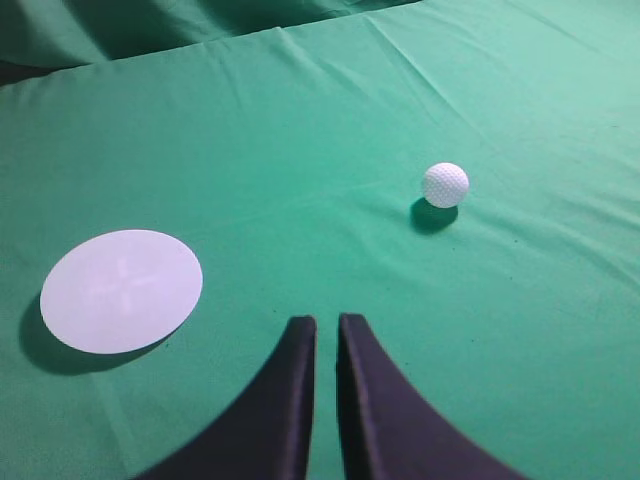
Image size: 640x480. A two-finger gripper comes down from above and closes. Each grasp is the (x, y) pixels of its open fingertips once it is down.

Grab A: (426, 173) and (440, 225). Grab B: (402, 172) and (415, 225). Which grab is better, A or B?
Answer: A

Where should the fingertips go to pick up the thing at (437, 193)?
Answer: [[414, 183], [474, 211]]

